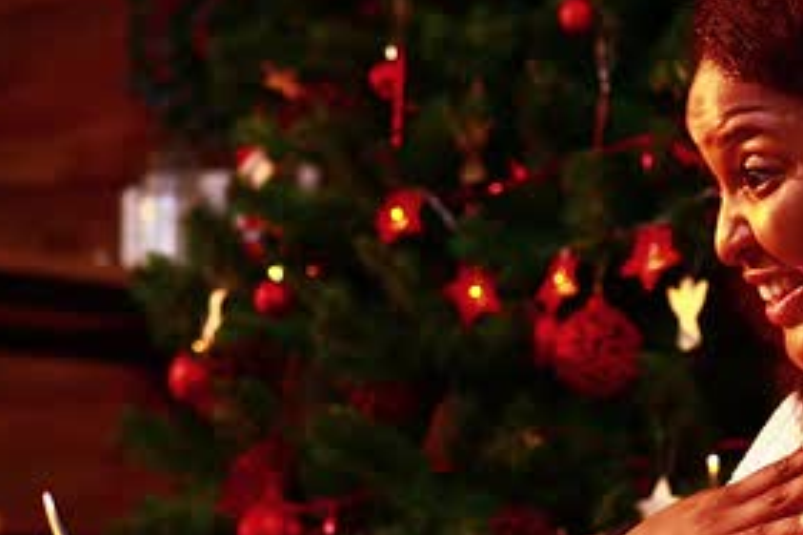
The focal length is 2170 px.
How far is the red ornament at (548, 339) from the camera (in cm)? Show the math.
Edge pixels: (546, 314), (546, 364)
Real span ≈ 5.1 cm
Span in the image = 364 - 314 = 50 px
Distance from the camera = focal length × real span / span in the image = 2170 × 5.1 / 50 = 221.3 cm
